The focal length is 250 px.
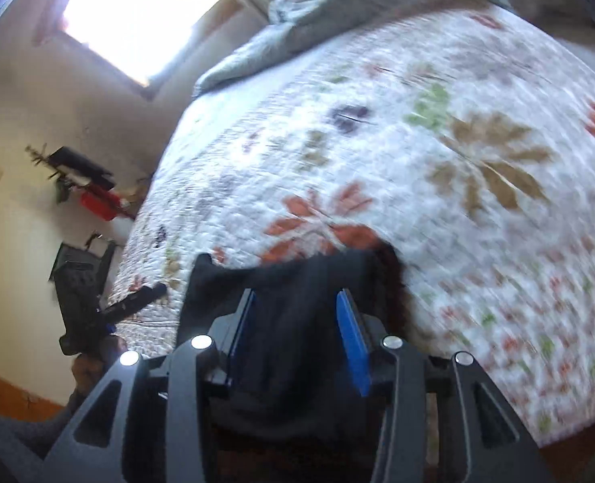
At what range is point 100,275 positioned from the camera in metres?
1.67

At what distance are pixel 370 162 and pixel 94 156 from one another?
10.352 ft

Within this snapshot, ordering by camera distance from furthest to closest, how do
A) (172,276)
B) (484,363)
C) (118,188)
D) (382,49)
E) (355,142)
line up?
(118,188)
(172,276)
(382,49)
(355,142)
(484,363)

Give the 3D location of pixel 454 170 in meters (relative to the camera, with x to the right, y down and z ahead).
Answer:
(0.153, -0.068, 0.198)

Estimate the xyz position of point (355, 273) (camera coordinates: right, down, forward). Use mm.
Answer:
(45, 24, 184)

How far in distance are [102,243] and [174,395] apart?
8.542 feet

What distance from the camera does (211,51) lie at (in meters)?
1.52

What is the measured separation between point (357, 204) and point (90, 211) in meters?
2.71

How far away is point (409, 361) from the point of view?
6.5 centimetres

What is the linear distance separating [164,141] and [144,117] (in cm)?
39.6

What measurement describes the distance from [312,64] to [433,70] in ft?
1.35

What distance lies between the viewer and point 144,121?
2052 millimetres

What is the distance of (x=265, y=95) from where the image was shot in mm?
677

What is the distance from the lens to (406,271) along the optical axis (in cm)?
20.1

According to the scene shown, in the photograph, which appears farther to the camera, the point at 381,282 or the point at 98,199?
the point at 98,199

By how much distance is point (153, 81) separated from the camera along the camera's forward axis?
168.0cm

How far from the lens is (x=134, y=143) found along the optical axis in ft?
7.41

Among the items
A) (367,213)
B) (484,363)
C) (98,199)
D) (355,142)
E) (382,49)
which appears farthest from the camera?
(98,199)

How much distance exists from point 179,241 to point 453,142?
1.874 feet

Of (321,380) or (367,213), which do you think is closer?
(321,380)

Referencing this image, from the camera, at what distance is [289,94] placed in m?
0.54

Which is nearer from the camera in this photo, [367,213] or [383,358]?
[383,358]

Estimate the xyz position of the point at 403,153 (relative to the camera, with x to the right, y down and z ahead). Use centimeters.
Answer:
(11.9, -9.9, 24.6)
